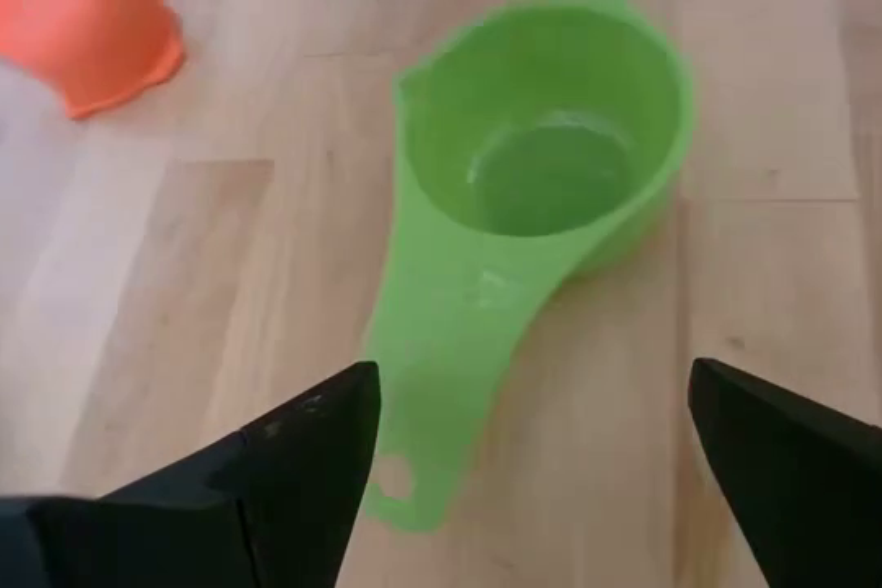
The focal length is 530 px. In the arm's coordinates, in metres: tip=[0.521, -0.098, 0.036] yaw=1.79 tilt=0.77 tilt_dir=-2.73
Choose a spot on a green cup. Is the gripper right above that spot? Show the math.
Green cup: at (523, 213)
Going straight down, the gripper lands at: (549, 419)
Error right in the picture ≈ -0.005 m
Error up in the picture ≈ 0.062 m
Picture right, in the arm's axes = (cos(yaw), sin(yaw)) = (cos(1.79), sin(1.79)) = (-0.217, 0.976)
Picture up, in the arm's axes = (-sin(yaw), cos(yaw)) = (-0.976, -0.217)
Move = error right * picture right + error up * picture up = -0.005 * (-0.217, 0.976) + 0.062 * (-0.976, -0.217) = (-0.059, -0.018) m
Target = tip + move = (0.521, -0.098) + (-0.059, -0.018) = (0.462, -0.116) m
Distance to move = sqrt((-0.059)^2 + (-0.018)^2) = 0.062 m
Lined up (within 0.02 m)? 0.062 >= 0.02, so no
